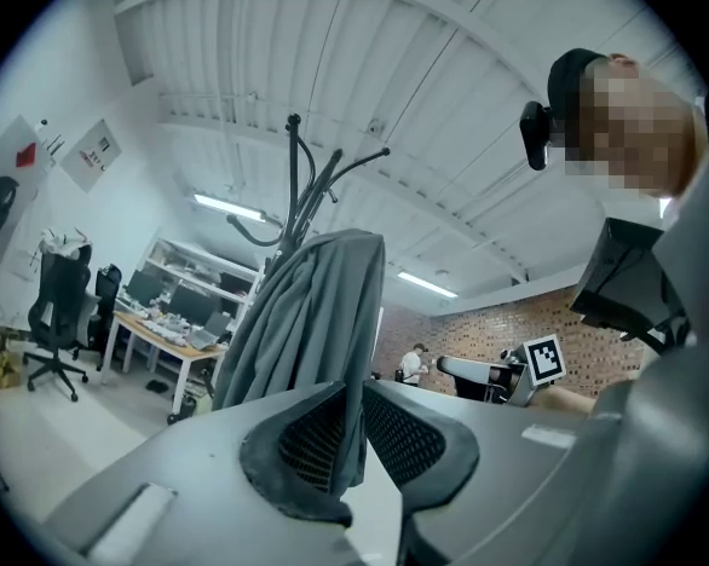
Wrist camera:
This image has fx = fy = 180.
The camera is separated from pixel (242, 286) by 4.12 m.
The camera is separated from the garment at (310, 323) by 0.25 m.
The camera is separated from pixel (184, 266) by 2.63 m.
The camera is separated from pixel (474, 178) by 1.42 m.
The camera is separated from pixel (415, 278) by 2.71 m.
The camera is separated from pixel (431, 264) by 2.98 m.
